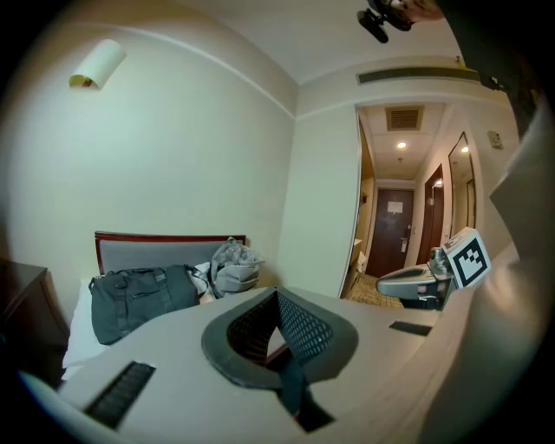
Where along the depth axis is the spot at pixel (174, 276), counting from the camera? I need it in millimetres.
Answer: About 486 millimetres.
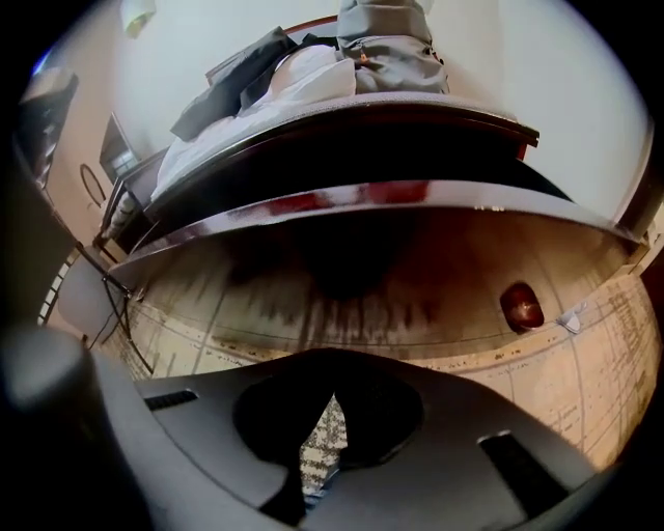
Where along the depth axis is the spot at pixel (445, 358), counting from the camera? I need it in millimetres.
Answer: About 313 millimetres.
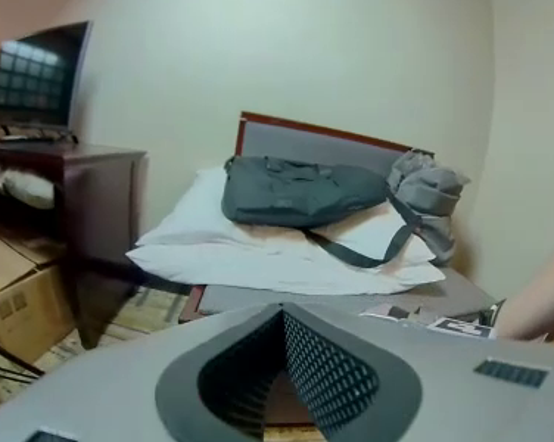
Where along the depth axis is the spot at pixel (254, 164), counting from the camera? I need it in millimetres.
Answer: About 699 millimetres.
